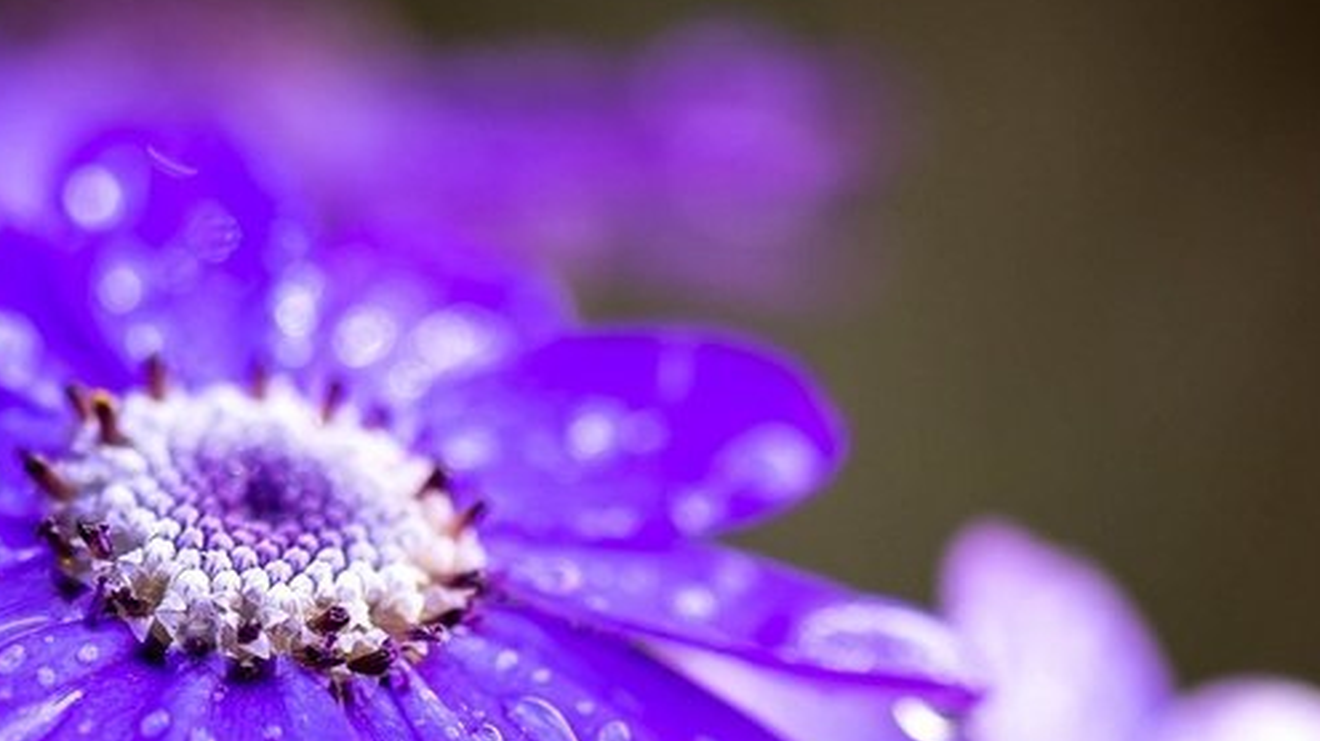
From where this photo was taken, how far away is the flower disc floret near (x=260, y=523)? The depth is 13.9 cm.
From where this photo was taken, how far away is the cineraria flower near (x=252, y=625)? The depth is 13.7 cm.
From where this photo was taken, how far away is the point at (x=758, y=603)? The depth is 13.9 cm.
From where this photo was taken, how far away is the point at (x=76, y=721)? The depth is 13.0 cm.
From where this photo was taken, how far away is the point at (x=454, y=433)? The depth is 14.8 cm.
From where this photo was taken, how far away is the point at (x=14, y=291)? The depth is 14.7 cm.
